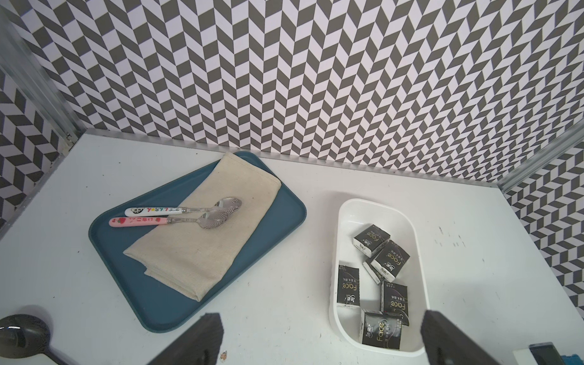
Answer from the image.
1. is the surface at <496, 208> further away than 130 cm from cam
No.
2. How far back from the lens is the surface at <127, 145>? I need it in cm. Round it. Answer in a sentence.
Its depth is about 48 cm.
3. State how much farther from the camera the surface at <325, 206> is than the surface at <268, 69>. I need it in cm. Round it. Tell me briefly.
By about 9 cm.
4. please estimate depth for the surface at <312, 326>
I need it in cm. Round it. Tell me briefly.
Maybe 34 cm.
